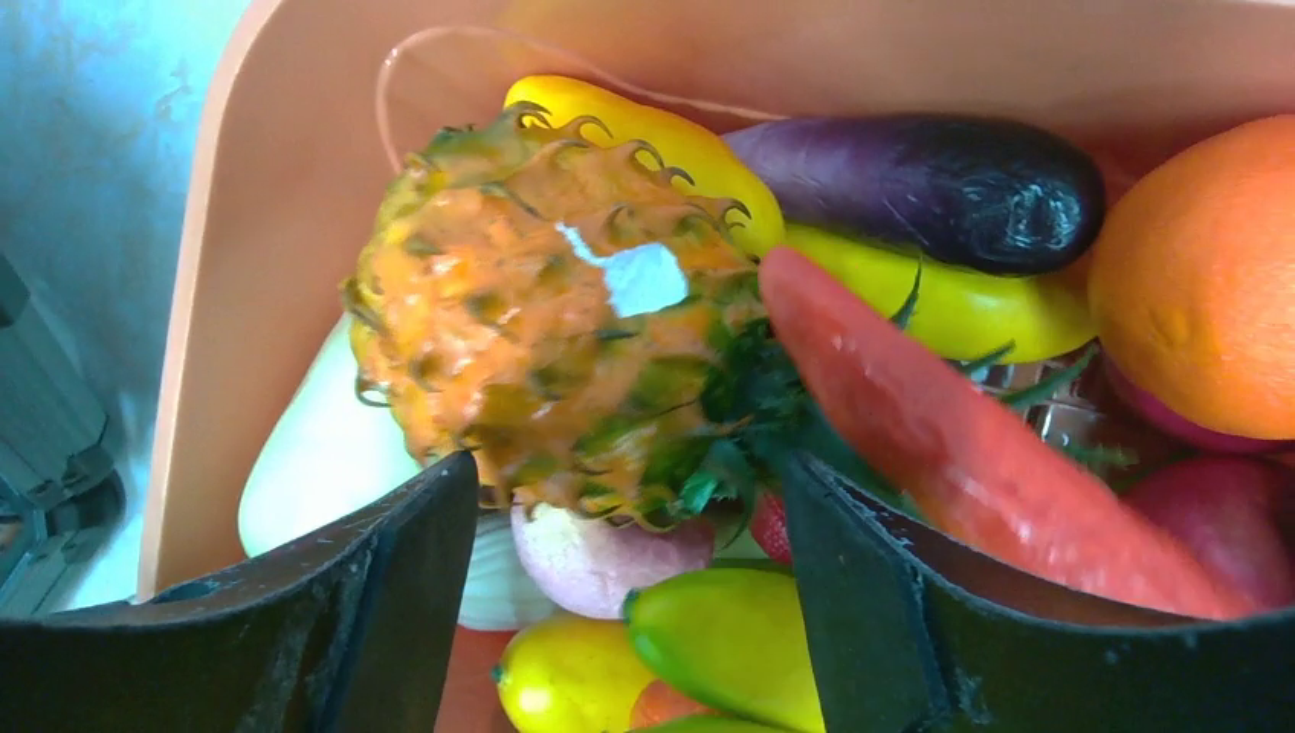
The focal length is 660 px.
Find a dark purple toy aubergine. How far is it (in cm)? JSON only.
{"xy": [932, 184], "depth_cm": 19.0}
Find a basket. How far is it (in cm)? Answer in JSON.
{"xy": [252, 245], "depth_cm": 19.7}
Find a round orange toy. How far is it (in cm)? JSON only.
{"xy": [1207, 290], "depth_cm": 14.3}
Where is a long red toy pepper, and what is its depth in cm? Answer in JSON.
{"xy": [932, 443], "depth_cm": 12.2}
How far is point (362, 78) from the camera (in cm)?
20.7
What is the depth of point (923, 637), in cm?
7.7
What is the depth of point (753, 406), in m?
0.14
